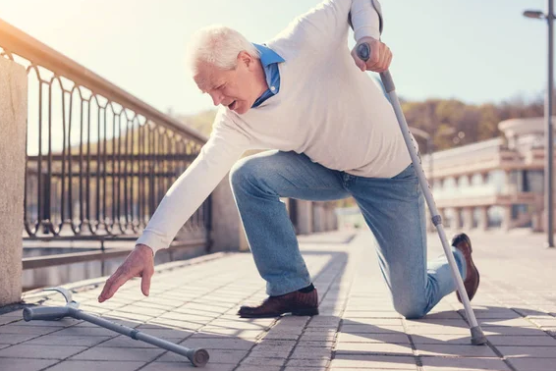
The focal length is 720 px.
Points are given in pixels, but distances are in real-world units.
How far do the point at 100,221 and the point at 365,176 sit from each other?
3.03 m

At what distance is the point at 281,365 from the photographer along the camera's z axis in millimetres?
2531

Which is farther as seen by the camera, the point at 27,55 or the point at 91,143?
the point at 91,143

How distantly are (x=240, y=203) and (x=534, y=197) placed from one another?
5328cm

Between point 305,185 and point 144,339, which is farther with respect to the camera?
point 305,185

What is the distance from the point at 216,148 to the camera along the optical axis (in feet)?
10.4

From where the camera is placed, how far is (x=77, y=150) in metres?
6.14

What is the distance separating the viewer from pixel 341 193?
155 inches

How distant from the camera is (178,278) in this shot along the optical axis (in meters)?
5.78

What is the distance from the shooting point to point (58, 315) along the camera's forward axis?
3.37 metres

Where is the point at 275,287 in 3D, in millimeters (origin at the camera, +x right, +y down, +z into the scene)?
(-13, 522, 3712)

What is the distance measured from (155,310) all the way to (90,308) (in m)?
0.35

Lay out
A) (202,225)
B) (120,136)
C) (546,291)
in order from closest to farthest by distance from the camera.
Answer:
(546,291), (120,136), (202,225)

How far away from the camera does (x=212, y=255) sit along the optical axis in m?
8.97

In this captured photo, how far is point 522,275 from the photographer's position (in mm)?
6666

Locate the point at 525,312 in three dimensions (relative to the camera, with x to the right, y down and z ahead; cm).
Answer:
(134, 69, 393)

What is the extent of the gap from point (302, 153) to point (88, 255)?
2421 millimetres

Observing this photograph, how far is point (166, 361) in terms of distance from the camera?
2.58m

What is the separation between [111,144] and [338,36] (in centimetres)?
368

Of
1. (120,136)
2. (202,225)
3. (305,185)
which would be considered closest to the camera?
(305,185)

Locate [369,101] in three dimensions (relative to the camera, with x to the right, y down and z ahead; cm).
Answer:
(43, -39, 338)

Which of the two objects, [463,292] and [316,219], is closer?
[463,292]

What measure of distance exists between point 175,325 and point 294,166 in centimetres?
100
